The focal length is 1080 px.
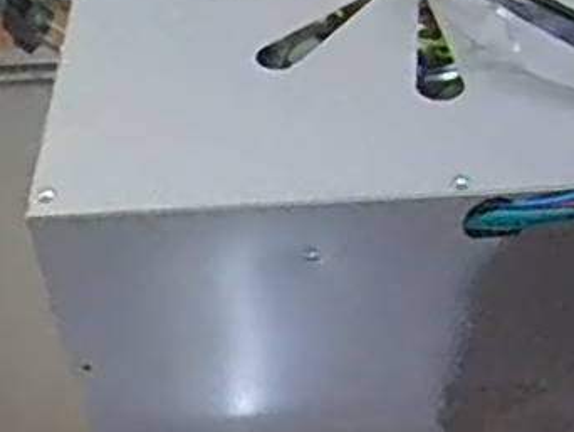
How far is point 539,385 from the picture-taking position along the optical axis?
24.39 inches

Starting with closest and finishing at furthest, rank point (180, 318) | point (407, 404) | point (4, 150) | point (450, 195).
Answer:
point (450, 195) < point (180, 318) < point (407, 404) < point (4, 150)

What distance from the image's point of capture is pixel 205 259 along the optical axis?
1.715 ft

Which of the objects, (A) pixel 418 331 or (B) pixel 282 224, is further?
(A) pixel 418 331

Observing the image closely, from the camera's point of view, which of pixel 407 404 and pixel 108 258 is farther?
pixel 407 404

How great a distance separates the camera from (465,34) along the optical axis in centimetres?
58.5

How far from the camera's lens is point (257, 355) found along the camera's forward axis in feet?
1.89

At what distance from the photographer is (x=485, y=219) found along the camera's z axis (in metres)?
0.51

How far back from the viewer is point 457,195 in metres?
0.50

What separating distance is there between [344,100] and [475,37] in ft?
0.26

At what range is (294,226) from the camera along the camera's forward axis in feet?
1.67

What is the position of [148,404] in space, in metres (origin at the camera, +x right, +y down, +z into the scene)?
(-0.077, 0.104, 0.601)

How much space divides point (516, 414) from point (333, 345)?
0.14 m

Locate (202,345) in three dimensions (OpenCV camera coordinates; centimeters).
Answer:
(-4.4, 6.8, 57.0)

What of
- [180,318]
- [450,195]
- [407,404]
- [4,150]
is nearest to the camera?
[450,195]

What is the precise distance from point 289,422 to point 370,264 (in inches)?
5.28

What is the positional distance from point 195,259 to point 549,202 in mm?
169

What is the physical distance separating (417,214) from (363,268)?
44 millimetres

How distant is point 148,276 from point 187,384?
0.09 metres

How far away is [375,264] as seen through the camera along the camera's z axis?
1.732 feet

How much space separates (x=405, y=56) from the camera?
61.3 centimetres

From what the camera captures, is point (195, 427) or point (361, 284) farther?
point (195, 427)

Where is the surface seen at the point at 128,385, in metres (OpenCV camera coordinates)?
(-0.086, 0.093, 0.592)
